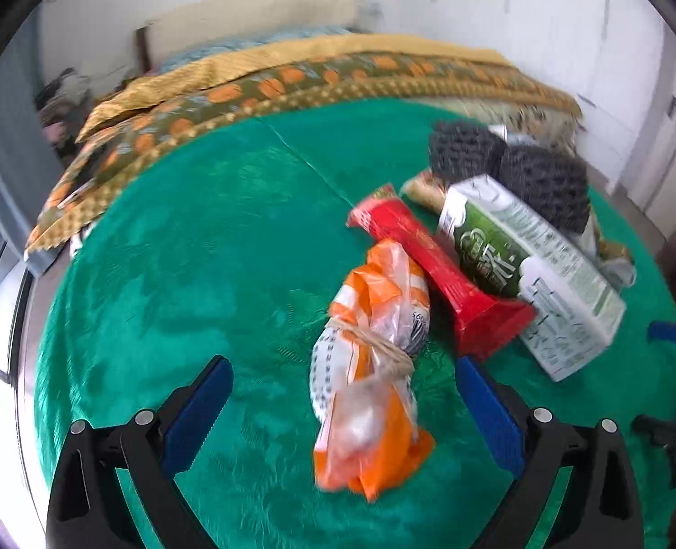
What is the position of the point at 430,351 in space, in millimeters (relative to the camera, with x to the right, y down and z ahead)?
(46, 38, 129)

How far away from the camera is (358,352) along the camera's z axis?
0.314 ft

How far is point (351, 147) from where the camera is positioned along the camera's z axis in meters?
0.255

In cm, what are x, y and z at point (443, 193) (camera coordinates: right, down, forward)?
(7.3, -5.7, 17.7)

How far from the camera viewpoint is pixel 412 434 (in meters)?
0.081

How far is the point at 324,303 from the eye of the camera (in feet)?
0.485

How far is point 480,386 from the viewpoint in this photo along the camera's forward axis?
82 mm

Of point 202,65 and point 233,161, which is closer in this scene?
point 233,161

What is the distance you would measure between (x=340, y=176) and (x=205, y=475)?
0.743 feet

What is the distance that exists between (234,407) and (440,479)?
0.327 ft

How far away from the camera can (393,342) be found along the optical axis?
0.331 feet

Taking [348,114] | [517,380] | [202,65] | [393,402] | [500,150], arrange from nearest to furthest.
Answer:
[393,402]
[517,380]
[500,150]
[348,114]
[202,65]

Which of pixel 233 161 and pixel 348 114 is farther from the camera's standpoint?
pixel 348 114

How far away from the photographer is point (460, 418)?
107mm

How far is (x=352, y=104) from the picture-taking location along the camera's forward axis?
1.134 ft

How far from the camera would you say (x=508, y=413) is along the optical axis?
0.063 meters

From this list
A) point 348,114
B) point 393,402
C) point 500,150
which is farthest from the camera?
point 348,114

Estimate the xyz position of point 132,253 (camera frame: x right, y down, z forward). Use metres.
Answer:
(-0.165, -0.019, 0.177)

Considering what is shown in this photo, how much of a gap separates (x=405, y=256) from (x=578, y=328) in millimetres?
92

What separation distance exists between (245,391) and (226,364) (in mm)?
24

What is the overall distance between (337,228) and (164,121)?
29.9 centimetres

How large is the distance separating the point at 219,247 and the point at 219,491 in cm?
14.8
